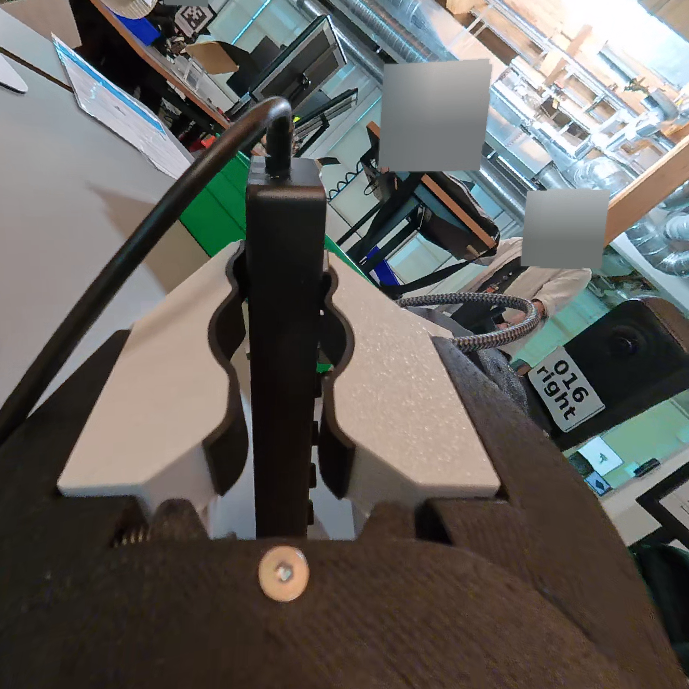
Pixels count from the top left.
In this picture, how far from the camera is the surface at (529, 482)?
2.9 in
Which is at less depth: the surface at (649, 617) or the surface at (521, 425)?
The surface at (649, 617)
Judging from the image, how far is the surface at (529, 482) from the surface at (257, 457)?
3.7 in
From this vantage point, how far off is the surface at (245, 257)?
4.7 in
Quick one: depth of the surface at (306, 444)?
5.7 in
Would you say the surface at (257, 457) or the surface at (329, 508) is farther from the camera?
The surface at (329, 508)
